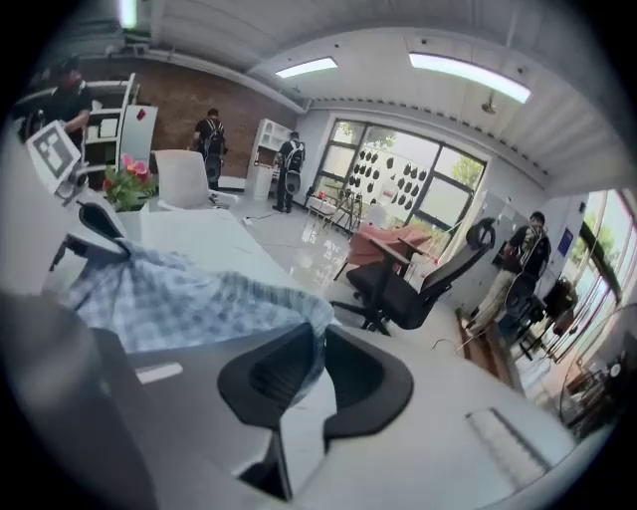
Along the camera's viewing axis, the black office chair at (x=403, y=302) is 89 centimetres out.
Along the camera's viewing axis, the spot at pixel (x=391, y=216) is 302 centimetres out.
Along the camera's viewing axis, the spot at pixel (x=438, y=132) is 192 centimetres out.
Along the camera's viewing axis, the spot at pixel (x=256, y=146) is 302 centimetres out.
